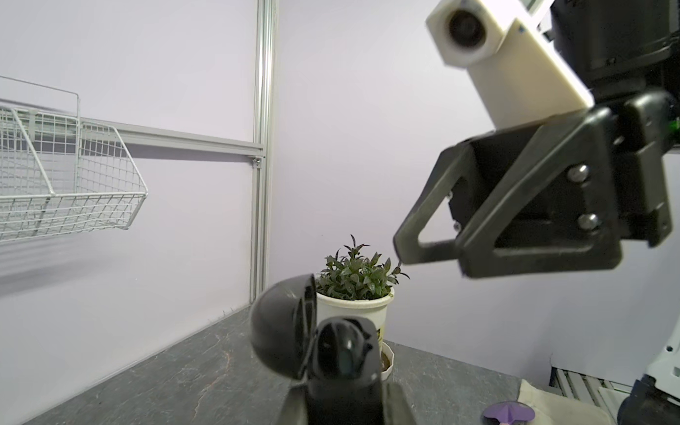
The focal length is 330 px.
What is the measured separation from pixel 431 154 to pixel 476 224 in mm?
634

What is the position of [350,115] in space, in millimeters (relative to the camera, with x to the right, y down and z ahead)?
(25, -220, 804)

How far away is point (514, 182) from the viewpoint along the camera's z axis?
13.7 centimetres

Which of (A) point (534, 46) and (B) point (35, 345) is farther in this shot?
(B) point (35, 345)

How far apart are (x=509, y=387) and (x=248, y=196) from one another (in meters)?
0.708

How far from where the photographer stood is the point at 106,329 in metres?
0.561

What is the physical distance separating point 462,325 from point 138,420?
2.062 ft

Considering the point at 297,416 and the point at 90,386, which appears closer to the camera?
the point at 297,416

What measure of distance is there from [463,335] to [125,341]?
0.687 metres

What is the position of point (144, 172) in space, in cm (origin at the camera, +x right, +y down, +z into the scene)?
(-36.0, -6.9, 60.6)

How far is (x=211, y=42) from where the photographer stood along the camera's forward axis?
706 mm

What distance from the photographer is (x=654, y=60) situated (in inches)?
7.15

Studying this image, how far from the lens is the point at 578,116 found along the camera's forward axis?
0.145 metres

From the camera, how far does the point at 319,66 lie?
2.705ft

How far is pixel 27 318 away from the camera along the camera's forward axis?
0.463 meters

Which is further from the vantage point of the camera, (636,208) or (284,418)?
(636,208)

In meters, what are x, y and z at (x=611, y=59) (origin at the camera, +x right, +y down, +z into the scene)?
(0.156, -0.082, 0.191)

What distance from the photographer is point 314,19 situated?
2.684 ft

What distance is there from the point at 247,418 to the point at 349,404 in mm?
484

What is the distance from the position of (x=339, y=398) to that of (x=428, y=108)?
729mm

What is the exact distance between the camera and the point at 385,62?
2.492 ft

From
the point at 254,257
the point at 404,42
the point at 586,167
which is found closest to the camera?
the point at 586,167

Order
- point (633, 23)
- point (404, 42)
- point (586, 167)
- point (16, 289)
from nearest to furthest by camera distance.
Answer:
point (586, 167), point (633, 23), point (16, 289), point (404, 42)
